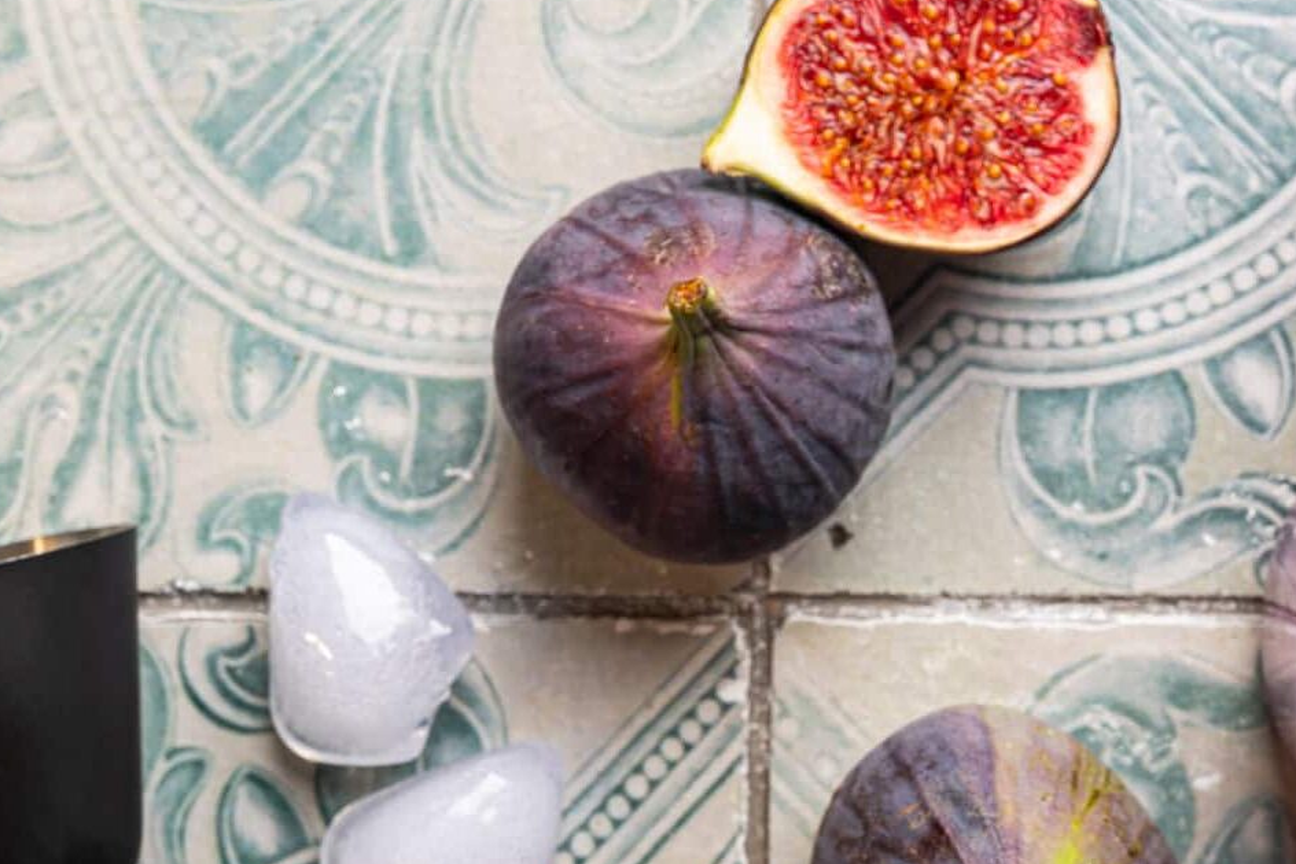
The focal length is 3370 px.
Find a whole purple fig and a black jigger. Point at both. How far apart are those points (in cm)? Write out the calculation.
Whole purple fig: pixel (695, 364), depth ≈ 44.9 cm
Black jigger: pixel (30, 855), depth ≈ 47.1 cm
Difference across the image ≈ 11.7 cm
Depth difference = 47.1 − 44.9 = 2.2 cm
Distance = √(difference across the image² + depth difference²) = √(11.7² + 2.2²) = 11.9 cm
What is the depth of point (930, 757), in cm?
47.3
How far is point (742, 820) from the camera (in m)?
0.503
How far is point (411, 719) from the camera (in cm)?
49.1
